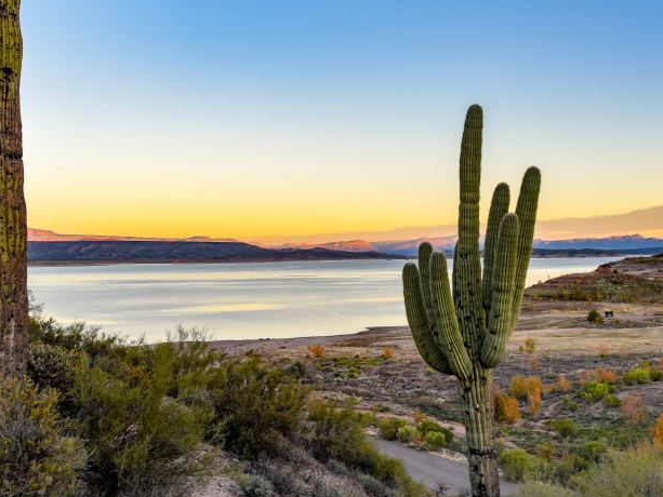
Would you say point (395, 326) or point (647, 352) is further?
point (395, 326)

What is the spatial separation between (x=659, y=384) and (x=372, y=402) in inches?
347

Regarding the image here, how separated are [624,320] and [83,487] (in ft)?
114

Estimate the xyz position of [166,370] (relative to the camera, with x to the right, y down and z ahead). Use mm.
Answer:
(-1781, 1344, 6845)

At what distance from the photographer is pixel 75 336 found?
9.10m

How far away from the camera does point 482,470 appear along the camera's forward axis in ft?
22.8

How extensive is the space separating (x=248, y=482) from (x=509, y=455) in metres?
6.00

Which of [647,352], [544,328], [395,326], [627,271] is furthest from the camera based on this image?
[627,271]

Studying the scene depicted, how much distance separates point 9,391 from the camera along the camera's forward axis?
5213 mm

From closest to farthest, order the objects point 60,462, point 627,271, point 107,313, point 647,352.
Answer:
point 60,462 < point 647,352 < point 107,313 < point 627,271

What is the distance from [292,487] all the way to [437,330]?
9.80 ft

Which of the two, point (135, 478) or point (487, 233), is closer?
point (135, 478)

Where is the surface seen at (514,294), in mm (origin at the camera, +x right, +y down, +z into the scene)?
(2351, 594, 7300)

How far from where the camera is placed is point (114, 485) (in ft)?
19.7

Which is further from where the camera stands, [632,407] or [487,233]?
[632,407]

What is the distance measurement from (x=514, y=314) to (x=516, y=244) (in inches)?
35.8

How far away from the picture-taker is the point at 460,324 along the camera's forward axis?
7.36 metres

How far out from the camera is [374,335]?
129ft

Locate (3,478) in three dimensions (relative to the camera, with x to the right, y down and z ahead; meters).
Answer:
(-2.16, 1.54, 4.32)

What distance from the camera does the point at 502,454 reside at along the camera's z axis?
38.3 ft

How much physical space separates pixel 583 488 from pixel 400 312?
51.0m

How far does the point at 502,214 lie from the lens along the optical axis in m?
7.69

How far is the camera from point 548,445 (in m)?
12.4
